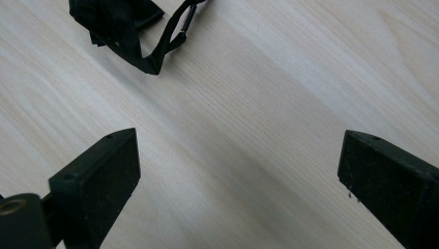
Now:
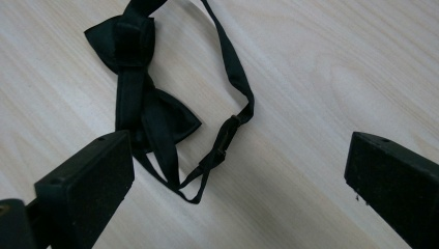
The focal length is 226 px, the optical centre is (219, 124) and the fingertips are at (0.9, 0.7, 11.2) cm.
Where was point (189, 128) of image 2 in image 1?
[150, 15]
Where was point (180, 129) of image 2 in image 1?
[140, 16]
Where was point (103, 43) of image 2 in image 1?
out of view
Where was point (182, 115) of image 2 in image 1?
[140, 2]
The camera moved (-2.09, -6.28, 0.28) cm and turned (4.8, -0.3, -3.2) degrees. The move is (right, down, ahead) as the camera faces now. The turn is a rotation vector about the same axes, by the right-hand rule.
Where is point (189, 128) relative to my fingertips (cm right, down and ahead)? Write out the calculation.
Match in image 1: (150, 15)
Lens distortion: small
Corrected for the turn = (150, 15) rotated by (-4.8, 0.3, 3.2) degrees = (159, 34)
Shift in y = 34 - 128 = -94 px
Pixels from centre = 34 - 124 = -90 px
Depth = (focal length · move down - pixels from centre · move ahead) / shift = (226 · (-6.28) - (-90) · 0.28) / (-94) = (-1419.28 - (-25.2)) / (-94) = -1394.08 / (-94) = 14.8 cm
Right of the camera = (x - centre x) · depth / focal length = (189 - 219) · 14.8 / 226 = -2.0 cm
Down from the camera = (y - centre y) · depth / focal length = (128 - 124) · 14.8 / 226 = 0.3 cm
Offset = (right, down, depth) - fingertips = (-2.0, 0.3, 14.8) - (0.9, 0.7, 11.2) = (-2.9, -0.4, 3.6) cm
If I closed now, would that point be between the fingertips? no
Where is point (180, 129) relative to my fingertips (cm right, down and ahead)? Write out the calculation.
Match in image 1: (140, 16)
Lens distortion: small
Corrected for the turn = (140, 16) rotated by (-4.8, 0.3, 3.2) degrees = (150, 35)
Shift in y = 35 - 129 = -94 px
Pixels from centre = 35 - 124 = -89 px
Depth = (focal length · move down - pixels from centre · move ahead) / shift = (226 · (-6.28) - (-89) · 0.28) / (-94) = (-1419.28 - (-24.92)) / (-94) = -1394.36 / (-94) = 14.8 cm
Right of the camera = (x - centre x) · depth / focal length = (180 - 219) · 14.8 / 226 = -2.6 cm
Down from the camera = (y - centre y) · depth / focal length = (129 - 124) · 14.8 / 226 = 0.3 cm
Offset = (right, down, depth) - fingertips = (-2.6, 0.3, 14.8) - (0.9, 0.7, 11.2) = (-3.5, -0.4, 3.6) cm
If I closed now, would that point be between the fingertips? no
